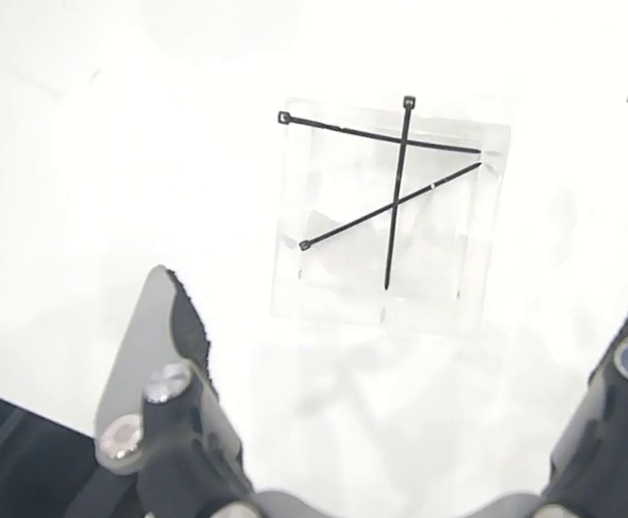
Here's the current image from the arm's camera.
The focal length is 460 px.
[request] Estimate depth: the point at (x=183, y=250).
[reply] 23.9 centimeters
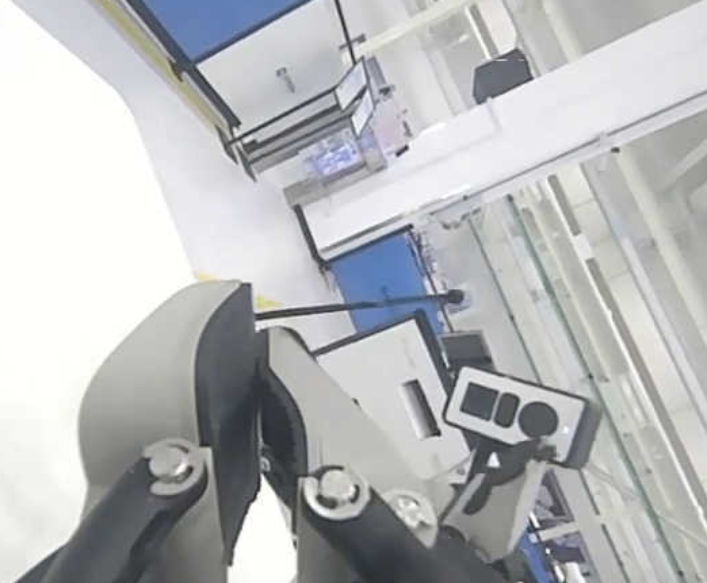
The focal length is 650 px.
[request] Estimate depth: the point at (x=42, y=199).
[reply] 43.8 centimeters
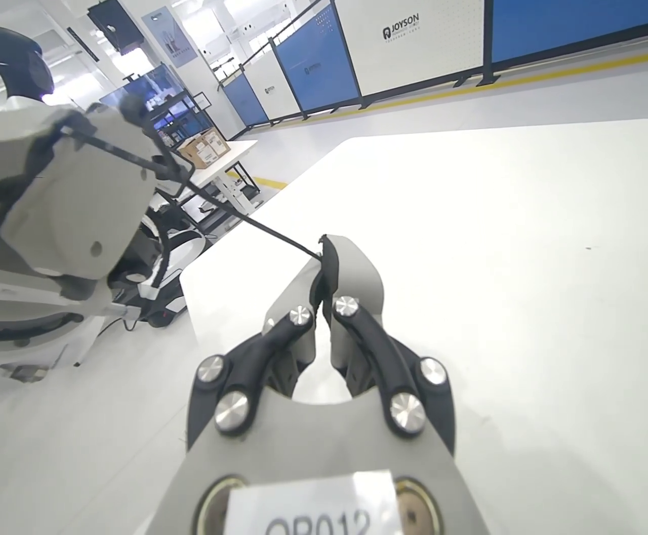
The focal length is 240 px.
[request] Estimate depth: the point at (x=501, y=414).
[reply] 16.0 centimeters
